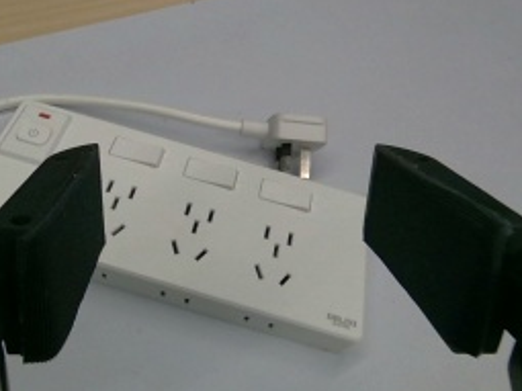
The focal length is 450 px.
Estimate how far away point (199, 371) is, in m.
0.218
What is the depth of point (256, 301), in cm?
21.6
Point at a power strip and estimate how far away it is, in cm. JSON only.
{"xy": [236, 244], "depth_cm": 23.2}
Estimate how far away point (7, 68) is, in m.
0.312
